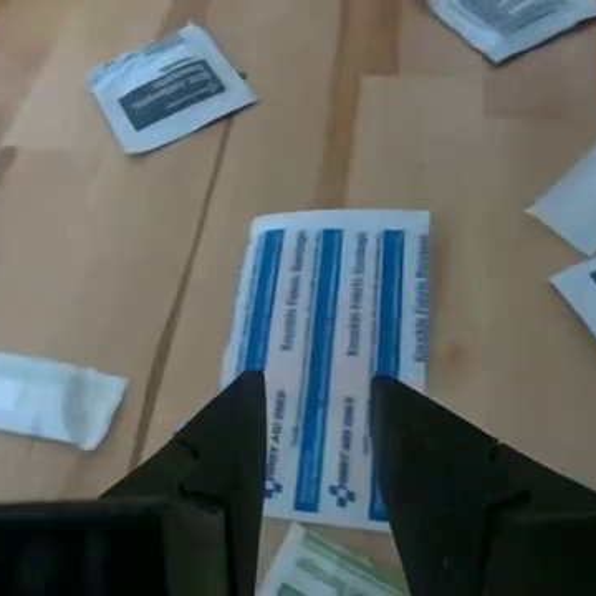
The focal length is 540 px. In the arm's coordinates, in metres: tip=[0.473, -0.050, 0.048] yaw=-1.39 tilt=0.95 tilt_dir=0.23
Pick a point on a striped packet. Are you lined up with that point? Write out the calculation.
Striped packet: at (330, 361)
Going straight down, the gripper lands at: (323, 445)
Gap right in the picture ≈ 0.003 m
Gap up in the picture ≈ 0.023 m
Picture right, in the arm's axes = (cos(yaw), sin(yaw)) = (cos(-1.39), sin(-1.39)) = (0.180, -0.984)
Picture up, in the arm's axes = (-sin(yaw), cos(yaw)) = (0.984, 0.180)
Move = gap right × picture right + gap up × picture up = 0.003 × (0.180, -0.984) + 0.023 × (0.984, 0.180) = (0.023, 0.001) m
Goal = tip + move = (0.473, -0.050) + (0.023, 0.001) = (0.496, -0.049) m
Distance to move = √(0.023² + 0.001²) = 0.023 m
Lined up (within 0.02 m)? 0.023 ≥ 0.02, so no
